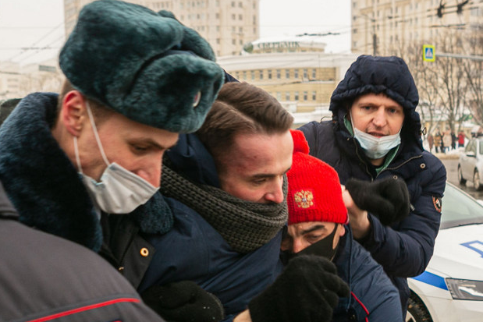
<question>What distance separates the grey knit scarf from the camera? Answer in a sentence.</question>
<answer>I'd estimate 1.47 m.</answer>
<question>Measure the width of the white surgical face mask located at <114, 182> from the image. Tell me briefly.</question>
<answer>Around 0.09 m across.</answer>
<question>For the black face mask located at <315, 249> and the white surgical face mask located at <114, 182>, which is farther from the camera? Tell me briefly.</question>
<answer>The black face mask, I'd say.</answer>
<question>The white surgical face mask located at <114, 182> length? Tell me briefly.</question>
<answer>0.22 m.</answer>
